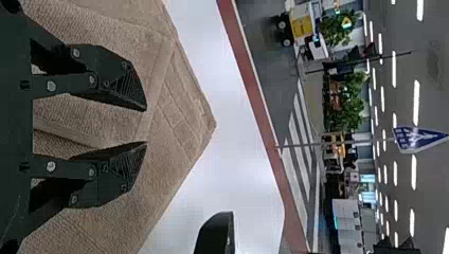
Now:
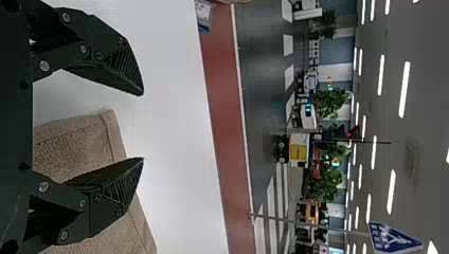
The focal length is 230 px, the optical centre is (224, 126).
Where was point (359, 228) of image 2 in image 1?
[388, 148]
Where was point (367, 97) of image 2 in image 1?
[381, 12]
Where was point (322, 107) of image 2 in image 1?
[332, 34]
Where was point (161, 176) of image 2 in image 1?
out of view
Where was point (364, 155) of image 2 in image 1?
[384, 74]
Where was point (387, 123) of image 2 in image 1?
[404, 32]
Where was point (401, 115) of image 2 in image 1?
[420, 18]
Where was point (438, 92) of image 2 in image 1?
out of view
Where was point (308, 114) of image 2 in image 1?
[318, 45]
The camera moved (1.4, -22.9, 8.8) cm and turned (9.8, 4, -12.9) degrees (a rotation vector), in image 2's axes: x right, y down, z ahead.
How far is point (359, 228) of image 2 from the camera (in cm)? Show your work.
Same point in image 1: (388, 148)
Lens distortion: small
With the camera's turn undone = (388, 148) rotated by (-9.8, -4, 12.9) degrees = (358, 221)
Shift in y = 221 - 228 = -7 px, too small to triangulate
Depth ≈ 966.2 cm
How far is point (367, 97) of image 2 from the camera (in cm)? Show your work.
Same point in image 1: (381, 12)
Lens distortion: small
With the camera's turn undone = (381, 12) rotated by (-9.8, -4, 12.9) degrees = (366, 93)
Shift in y = 93 - 97 = -4 px, too small to triangulate
Depth ≈ 925.3 cm
